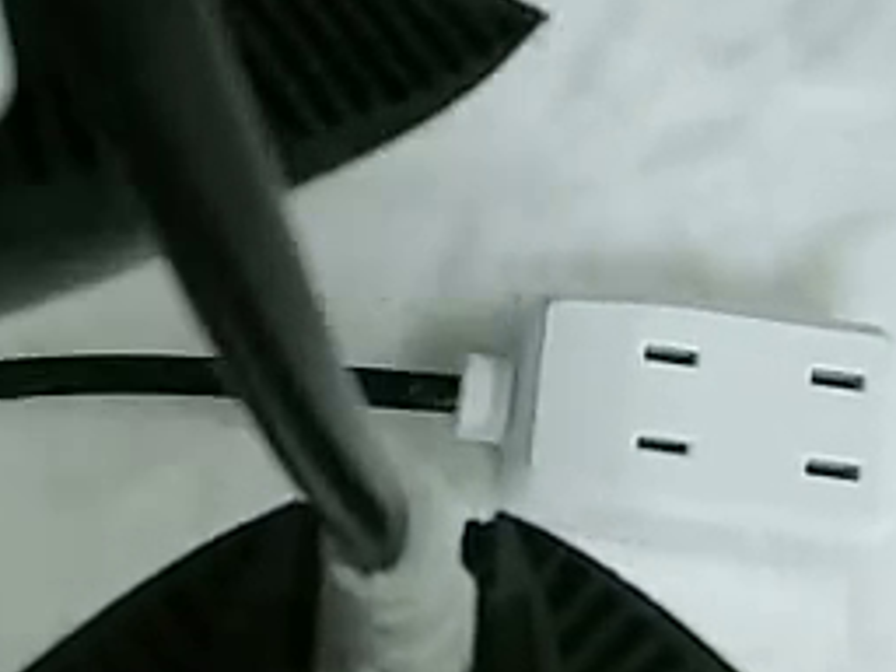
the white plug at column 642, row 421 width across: 3.1 cm.
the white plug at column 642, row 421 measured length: 5.4 cm.
